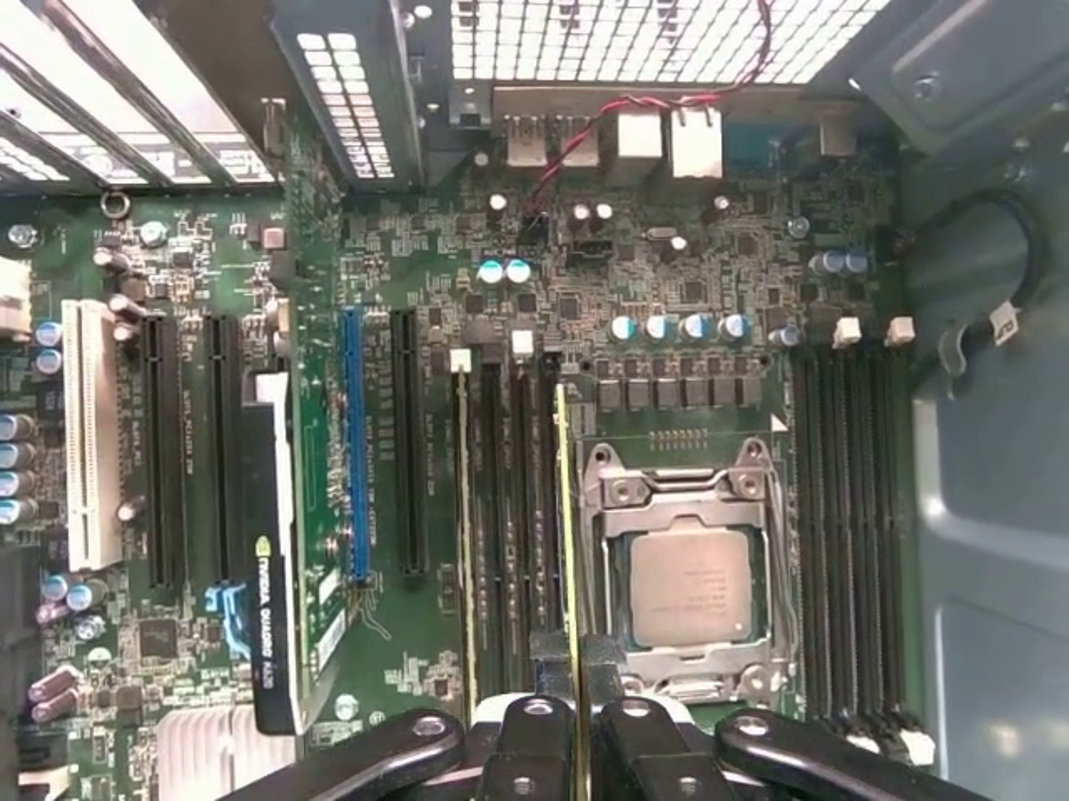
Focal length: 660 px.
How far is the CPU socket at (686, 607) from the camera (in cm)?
23.3
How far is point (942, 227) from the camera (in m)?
0.23
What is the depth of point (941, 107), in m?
0.18
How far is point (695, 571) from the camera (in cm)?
23.2
